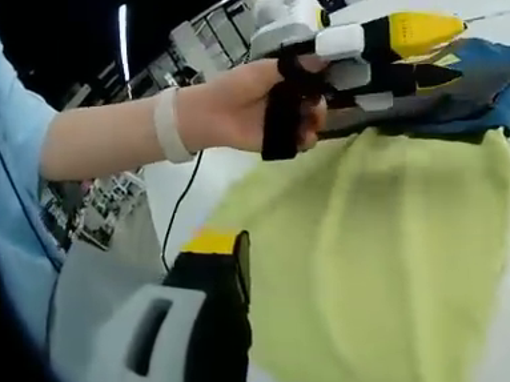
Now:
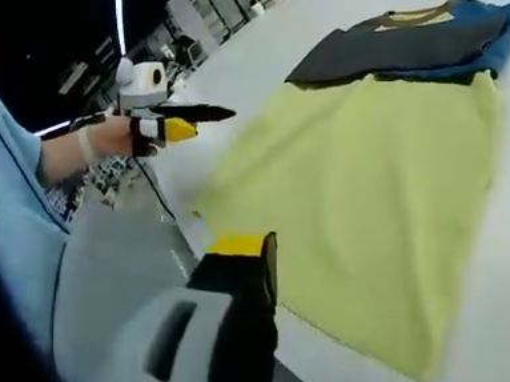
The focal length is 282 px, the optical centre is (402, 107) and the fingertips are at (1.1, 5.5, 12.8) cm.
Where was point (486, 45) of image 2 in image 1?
[497, 97]
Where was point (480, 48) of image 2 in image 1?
[490, 101]
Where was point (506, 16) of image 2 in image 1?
out of view
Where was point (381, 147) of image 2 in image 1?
[382, 217]
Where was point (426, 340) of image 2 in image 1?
out of view
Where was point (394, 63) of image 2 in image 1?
[397, 114]
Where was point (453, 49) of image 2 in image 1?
[460, 101]
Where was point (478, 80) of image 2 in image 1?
[490, 139]
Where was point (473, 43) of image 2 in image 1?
[482, 94]
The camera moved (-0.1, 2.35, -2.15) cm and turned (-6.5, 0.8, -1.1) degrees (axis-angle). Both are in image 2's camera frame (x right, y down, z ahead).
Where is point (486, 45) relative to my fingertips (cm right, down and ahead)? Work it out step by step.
In image 1: (497, 97)
Lens distortion: too large to triangulate
Depth by eye ≈ 26.2 cm
Right of the camera ≈ 8.2 cm
Down from the camera ≈ -6.0 cm
Offset = (right, down, depth) − fingertips = (8.2, -6.0, 26.2) − (1.1, 5.5, 12.8) = (7.1, -11.5, 13.4) cm
Between the fingers? no
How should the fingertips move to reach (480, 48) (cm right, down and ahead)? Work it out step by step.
In image 1: (490, 101)
Lens distortion: too large to triangulate
Depth by eye ≈ 26.4 cm
Right of the camera ≈ 7.6 cm
Down from the camera ≈ -5.7 cm
Offset = (right, down, depth) − fingertips = (7.6, -5.7, 26.4) − (1.1, 5.5, 12.8) = (6.5, -11.2, 13.6) cm
Between the fingers? no
